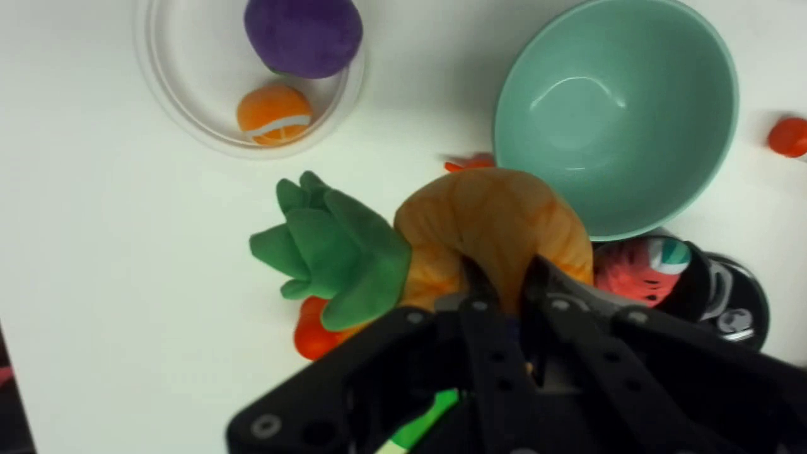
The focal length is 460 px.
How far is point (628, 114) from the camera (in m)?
0.377
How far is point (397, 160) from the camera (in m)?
0.410
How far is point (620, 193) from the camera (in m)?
0.365
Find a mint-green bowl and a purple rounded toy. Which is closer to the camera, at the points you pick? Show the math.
Mint-green bowl: pixel (618, 106), depth ≈ 38.1 cm
Purple rounded toy: pixel (304, 32), depth ≈ 31.0 cm
Comparison: 31.0 < 38.1
Closer to the camera: purple rounded toy
